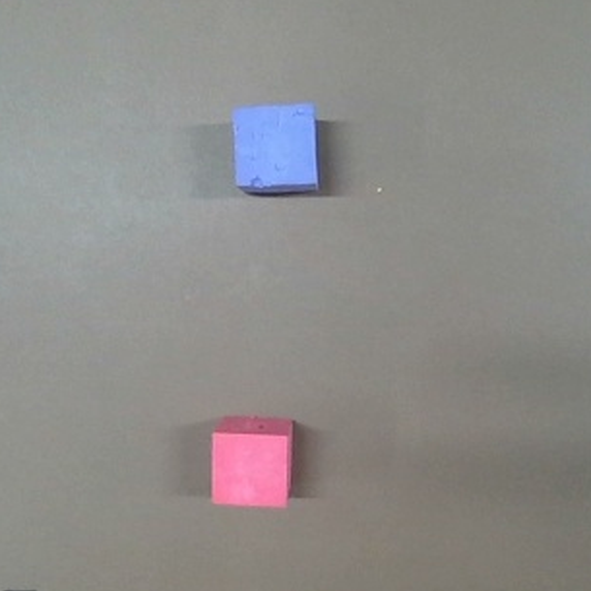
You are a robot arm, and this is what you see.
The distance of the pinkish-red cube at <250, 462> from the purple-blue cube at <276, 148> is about 24.2 cm.
